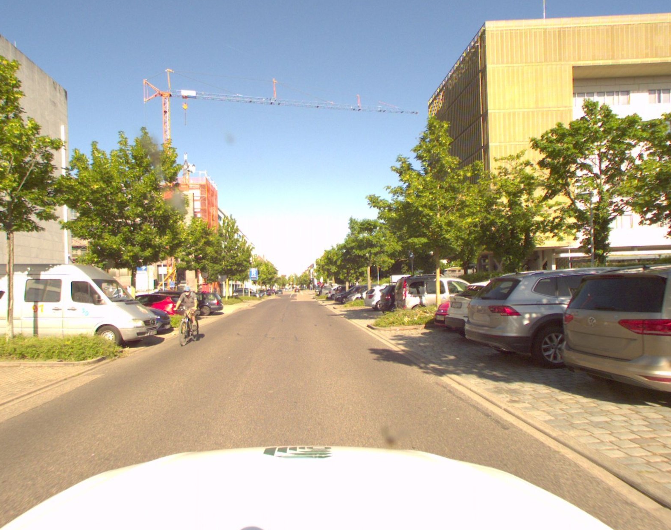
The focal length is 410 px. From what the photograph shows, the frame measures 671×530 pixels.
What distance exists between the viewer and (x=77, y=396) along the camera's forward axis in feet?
18.9

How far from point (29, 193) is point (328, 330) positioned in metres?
9.43

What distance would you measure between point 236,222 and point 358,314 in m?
23.8

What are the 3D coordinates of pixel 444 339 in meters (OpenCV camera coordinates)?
(2.76, 1.93, 11.09)

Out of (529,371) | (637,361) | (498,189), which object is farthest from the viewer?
(498,189)

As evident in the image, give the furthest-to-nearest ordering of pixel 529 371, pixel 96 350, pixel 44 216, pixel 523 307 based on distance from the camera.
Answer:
pixel 44 216 → pixel 96 350 → pixel 523 307 → pixel 529 371

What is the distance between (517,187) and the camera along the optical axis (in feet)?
94.1

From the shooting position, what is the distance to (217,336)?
13.2m

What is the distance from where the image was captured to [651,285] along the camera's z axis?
5130 mm

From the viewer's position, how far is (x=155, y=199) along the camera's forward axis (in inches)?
639

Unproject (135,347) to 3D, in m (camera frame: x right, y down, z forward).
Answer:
(-5.68, 2.31, 11.04)

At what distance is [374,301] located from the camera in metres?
24.3

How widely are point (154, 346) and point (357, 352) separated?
5.95 meters

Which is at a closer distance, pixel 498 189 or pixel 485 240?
pixel 498 189

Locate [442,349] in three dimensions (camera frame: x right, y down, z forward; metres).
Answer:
(2.32, 1.88, 9.44)

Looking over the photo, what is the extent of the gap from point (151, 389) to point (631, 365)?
6313 mm

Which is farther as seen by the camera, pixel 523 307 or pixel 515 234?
pixel 515 234

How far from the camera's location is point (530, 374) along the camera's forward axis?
680cm

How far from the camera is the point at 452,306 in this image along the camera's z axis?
10938 millimetres

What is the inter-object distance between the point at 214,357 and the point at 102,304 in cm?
421

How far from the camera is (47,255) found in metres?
24.3

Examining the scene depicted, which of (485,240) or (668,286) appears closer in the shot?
(668,286)

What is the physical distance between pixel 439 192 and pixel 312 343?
6.84 meters
